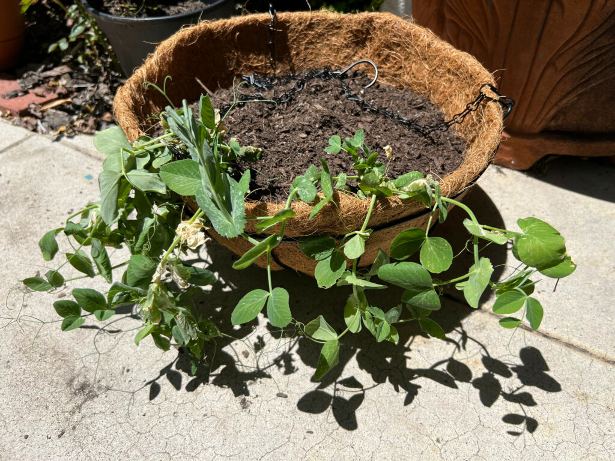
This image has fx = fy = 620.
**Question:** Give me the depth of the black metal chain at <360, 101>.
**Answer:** 61.4 centimetres

